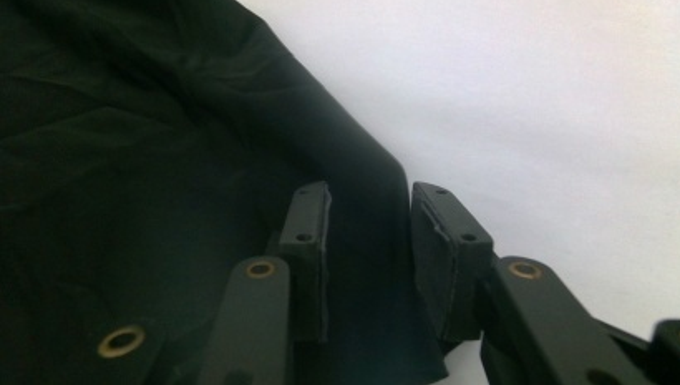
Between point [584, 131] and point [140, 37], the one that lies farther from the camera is point [140, 37].
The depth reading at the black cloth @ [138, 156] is 0.159 meters.
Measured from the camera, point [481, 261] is 0.073 meters away.
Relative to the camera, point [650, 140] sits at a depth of 0.149 meters.
